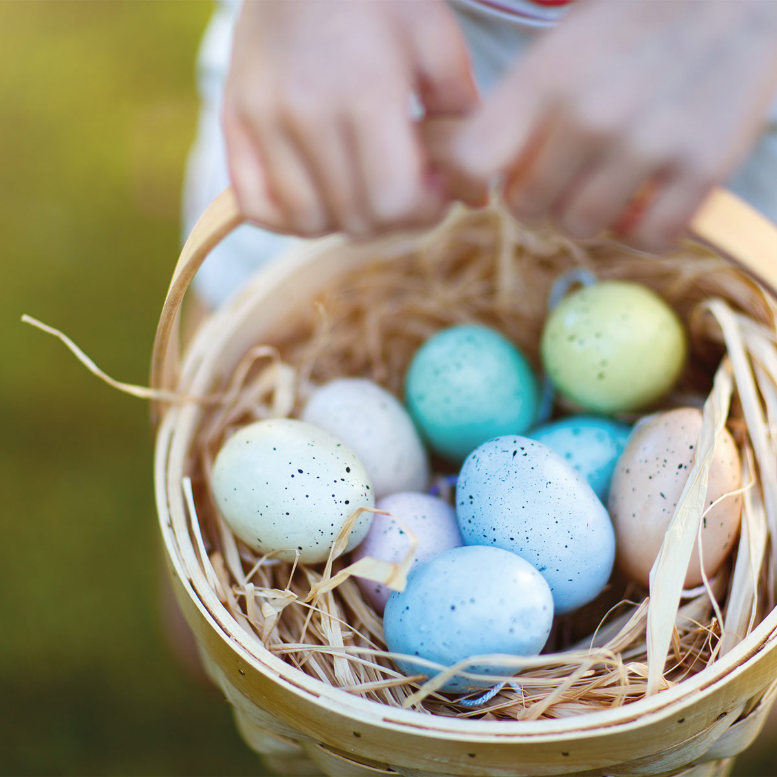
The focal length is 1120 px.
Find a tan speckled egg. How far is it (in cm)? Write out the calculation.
Location: (663, 491)
Endpoints: (645, 584), (683, 407)
Size in the image = sqrt((683 - 645)^2 + (584 - 407)^2) = 181 px
Actual size: about 5.4 cm
Depth = focal length * actual size / size in the image = 1120 * 5.4 / 181 = 33.4 cm
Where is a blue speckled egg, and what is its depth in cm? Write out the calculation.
Location: (537, 515)
Endpoints: (473, 451), (605, 583)
Size in the image = sqrt((605 - 473)^2 + (583 - 451)^2) = 187 px
Actual size: about 5.4 cm
Depth = focal length * actual size / size in the image = 1120 * 5.4 / 187 = 32.3 cm
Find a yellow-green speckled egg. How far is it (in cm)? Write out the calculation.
Location: (613, 346)
Endpoints: (541, 349), (684, 344)
Size in the image = sqrt((684 - 541)^2 + (349 - 344)^2) = 143 px
Actual size: about 4.7 cm
Depth = focal length * actual size / size in the image = 1120 * 4.7 / 143 = 36.8 cm
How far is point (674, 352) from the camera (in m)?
0.37
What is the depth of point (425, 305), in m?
0.41
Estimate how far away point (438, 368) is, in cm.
37.2
